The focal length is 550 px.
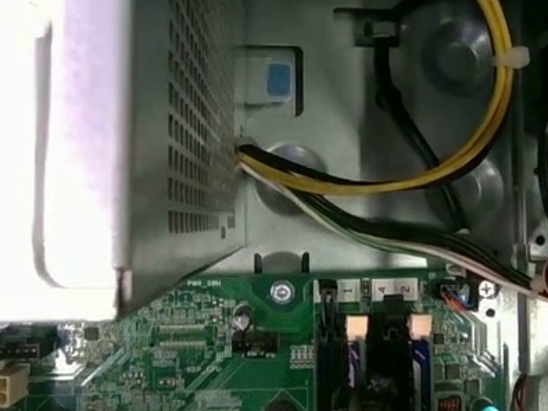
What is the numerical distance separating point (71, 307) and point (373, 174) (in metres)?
0.16

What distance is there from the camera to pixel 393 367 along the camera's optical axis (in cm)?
18.4

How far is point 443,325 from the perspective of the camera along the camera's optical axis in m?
0.19

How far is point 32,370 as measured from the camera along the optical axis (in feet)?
0.64

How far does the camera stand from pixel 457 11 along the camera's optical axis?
20.5cm

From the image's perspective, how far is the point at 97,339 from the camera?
0.19 meters

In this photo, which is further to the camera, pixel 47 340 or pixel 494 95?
pixel 47 340

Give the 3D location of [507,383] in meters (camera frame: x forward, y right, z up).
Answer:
(0.199, 0.087, -0.067)

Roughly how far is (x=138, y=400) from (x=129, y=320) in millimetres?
28

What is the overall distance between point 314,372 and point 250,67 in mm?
113

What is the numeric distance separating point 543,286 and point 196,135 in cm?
13.7

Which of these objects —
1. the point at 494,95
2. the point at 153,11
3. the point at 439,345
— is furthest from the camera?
the point at 439,345

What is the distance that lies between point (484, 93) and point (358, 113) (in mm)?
50

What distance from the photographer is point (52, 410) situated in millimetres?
194

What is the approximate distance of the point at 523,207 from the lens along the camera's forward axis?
198 millimetres

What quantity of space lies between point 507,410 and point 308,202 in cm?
10.8

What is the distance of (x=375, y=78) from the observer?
206 mm

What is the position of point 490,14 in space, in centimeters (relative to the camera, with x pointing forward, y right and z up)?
(12.7, 5.2, 4.6)

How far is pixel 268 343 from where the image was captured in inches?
7.53

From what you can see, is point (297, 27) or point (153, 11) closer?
point (153, 11)

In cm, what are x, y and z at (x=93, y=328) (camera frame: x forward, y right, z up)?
(19.5, -6.1, -4.2)

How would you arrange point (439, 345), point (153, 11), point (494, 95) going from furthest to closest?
point (439, 345) > point (494, 95) > point (153, 11)
